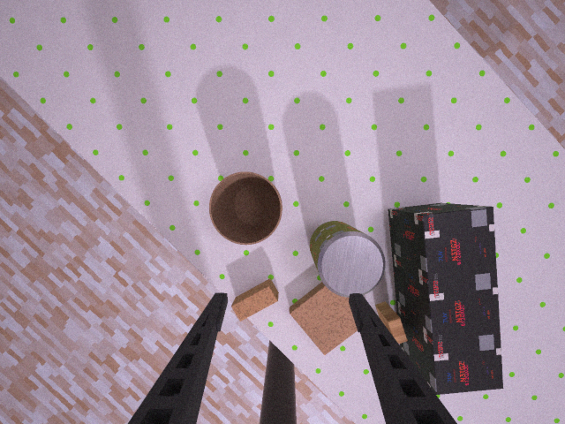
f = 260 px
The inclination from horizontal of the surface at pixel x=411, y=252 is 90°.
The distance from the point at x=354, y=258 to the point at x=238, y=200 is 19.0 cm.
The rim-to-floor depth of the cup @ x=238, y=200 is 8.7 cm.
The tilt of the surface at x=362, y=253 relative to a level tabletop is 0°.
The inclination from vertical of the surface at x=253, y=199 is 90°.
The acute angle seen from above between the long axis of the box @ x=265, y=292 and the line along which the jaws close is 30°.
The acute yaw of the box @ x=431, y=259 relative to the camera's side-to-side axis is 83°.
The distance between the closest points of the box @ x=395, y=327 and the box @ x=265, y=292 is 14.8 cm.
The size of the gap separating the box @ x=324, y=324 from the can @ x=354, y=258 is 0.4 cm.
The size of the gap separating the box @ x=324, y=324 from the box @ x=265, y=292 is 2.8 cm.
